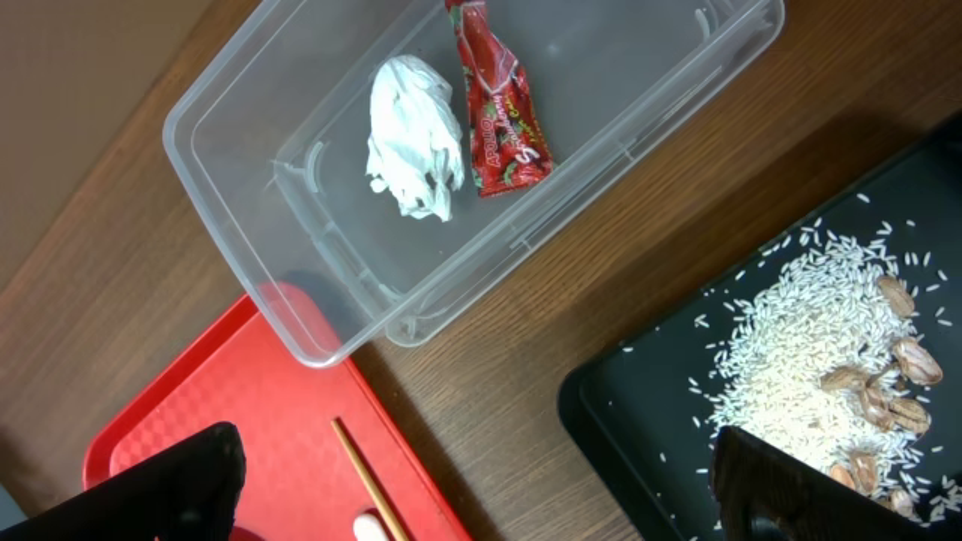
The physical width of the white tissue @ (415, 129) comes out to 5.9 cm.
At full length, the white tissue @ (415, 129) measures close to 10.0 cm.
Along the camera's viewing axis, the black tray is 30.6 cm out.
